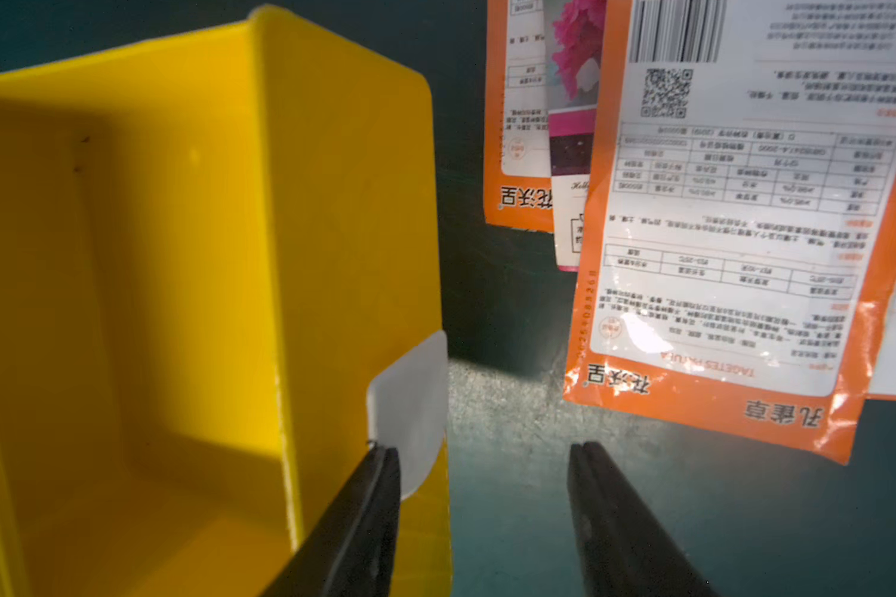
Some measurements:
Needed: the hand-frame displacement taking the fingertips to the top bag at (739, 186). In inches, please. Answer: right 3.9 inches, up 1.5 inches, forward 3.6 inches
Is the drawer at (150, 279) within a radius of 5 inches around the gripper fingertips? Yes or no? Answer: no
